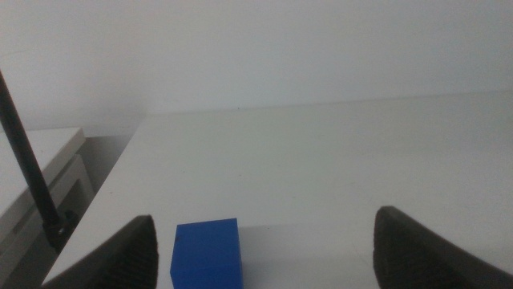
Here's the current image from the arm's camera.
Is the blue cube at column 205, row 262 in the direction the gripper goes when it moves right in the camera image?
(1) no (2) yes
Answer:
1
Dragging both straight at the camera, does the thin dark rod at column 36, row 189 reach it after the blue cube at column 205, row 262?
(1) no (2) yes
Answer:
2
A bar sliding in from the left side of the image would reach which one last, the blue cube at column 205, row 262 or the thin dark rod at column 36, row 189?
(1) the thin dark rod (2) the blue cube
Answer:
2
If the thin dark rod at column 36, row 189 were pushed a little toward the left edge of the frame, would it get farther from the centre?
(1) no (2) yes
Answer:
2
